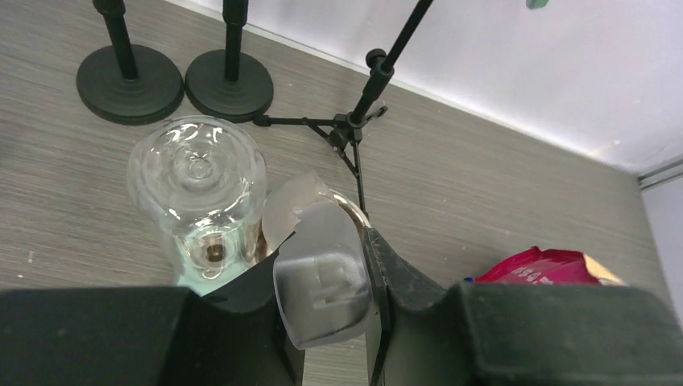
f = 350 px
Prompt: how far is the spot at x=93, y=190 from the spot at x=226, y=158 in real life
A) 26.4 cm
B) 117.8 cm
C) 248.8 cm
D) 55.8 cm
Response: A

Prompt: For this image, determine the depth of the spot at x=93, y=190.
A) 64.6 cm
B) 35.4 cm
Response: B

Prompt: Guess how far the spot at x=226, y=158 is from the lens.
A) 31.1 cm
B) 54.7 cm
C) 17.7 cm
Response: C

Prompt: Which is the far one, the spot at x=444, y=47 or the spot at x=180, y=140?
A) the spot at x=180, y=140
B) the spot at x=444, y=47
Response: B

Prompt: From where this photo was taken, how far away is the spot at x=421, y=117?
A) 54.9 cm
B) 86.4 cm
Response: A

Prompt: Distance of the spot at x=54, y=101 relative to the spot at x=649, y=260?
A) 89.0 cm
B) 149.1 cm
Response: A

